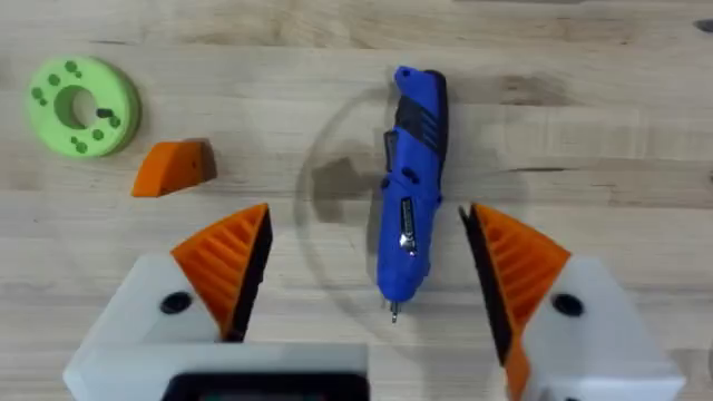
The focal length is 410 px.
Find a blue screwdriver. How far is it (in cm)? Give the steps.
Pixel: (411, 183)
Edge pixels: (403, 302), (421, 69)
Apparent size = √((421 − 403)² + (302 − 69)²) = 234 px
Actual size ≈ 19.8 cm
Distance from the camera = focal length × actual size ÷ apparent size = 410 × 19.8 ÷ 234 = 34.7 cm
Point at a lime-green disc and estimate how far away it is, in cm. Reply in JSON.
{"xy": [82, 106], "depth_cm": 37.1}
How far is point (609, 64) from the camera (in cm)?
36.7
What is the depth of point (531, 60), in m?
0.367
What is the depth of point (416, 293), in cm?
39.7
